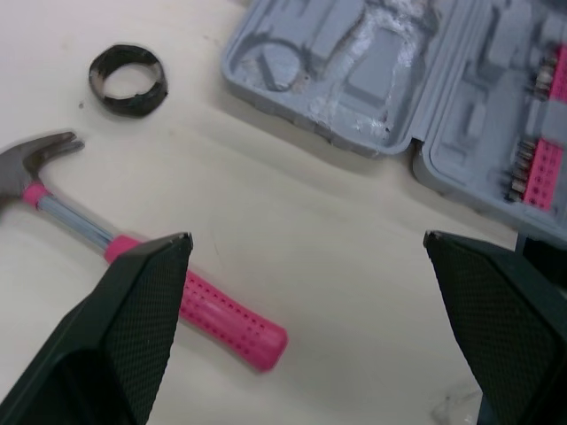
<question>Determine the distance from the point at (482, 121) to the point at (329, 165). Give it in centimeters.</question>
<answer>10.5</answer>
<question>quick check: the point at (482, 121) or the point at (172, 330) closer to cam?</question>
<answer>point at (172, 330)</answer>
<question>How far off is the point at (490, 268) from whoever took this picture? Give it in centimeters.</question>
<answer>7.2</answer>
